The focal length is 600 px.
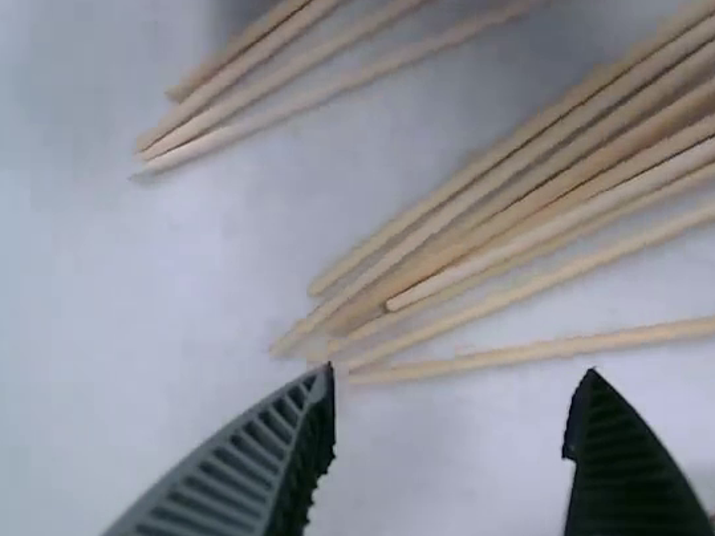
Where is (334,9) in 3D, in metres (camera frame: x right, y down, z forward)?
(-0.008, -0.088, 0.207)

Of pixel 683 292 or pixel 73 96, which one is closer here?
pixel 683 292

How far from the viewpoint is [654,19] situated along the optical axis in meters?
0.171

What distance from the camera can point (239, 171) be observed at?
9.24 inches

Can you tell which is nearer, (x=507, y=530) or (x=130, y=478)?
(x=507, y=530)

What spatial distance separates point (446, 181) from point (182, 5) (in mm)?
124

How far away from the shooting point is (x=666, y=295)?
18.1cm

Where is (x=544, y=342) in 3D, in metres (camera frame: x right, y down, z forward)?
(0.062, 0.025, 0.198)

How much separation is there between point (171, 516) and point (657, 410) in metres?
0.159

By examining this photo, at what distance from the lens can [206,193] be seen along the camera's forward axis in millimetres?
243

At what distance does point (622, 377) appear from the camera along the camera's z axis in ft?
0.624

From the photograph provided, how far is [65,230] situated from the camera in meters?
0.280

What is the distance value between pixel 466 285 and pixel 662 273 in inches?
2.38

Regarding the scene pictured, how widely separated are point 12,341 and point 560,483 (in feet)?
0.888

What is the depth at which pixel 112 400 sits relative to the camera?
287 mm

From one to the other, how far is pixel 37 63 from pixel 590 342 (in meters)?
0.255

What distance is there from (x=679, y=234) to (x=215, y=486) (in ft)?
0.494

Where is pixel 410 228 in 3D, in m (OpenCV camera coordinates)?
(0.019, -0.014, 0.209)

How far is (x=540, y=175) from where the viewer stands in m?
0.188

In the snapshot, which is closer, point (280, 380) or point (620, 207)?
point (620, 207)

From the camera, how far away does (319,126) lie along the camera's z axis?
217 millimetres
